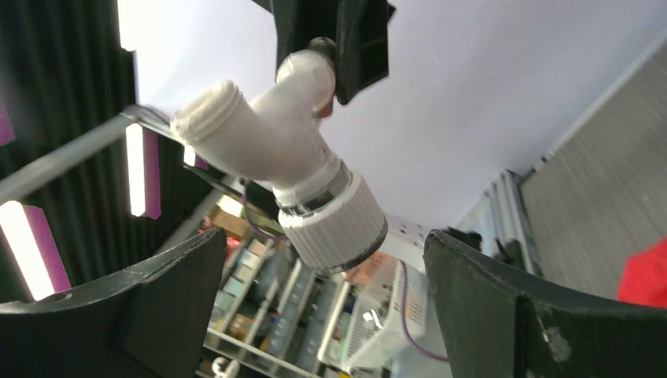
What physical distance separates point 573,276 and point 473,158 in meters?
0.368

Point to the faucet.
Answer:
[270,146]

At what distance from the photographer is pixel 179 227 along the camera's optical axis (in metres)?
4.270

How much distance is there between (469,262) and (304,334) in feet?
12.623

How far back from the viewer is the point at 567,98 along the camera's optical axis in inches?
25.30

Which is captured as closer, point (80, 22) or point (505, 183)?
point (505, 183)

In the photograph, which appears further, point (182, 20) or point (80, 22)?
point (80, 22)

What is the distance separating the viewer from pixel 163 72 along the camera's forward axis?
845 mm

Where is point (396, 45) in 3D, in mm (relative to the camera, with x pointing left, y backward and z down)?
(-130, -660, -288)

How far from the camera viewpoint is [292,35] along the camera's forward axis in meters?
0.185

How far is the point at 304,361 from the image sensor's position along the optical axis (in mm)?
3491

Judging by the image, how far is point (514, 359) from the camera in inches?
2.99

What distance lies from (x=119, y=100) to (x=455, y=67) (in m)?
2.572

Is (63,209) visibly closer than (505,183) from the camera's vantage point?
No

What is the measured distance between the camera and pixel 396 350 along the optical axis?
0.852m

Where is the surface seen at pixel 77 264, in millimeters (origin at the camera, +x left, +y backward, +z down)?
(2277, -3041, 647)

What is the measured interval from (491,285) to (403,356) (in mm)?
868

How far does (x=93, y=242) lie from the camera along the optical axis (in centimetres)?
310.5
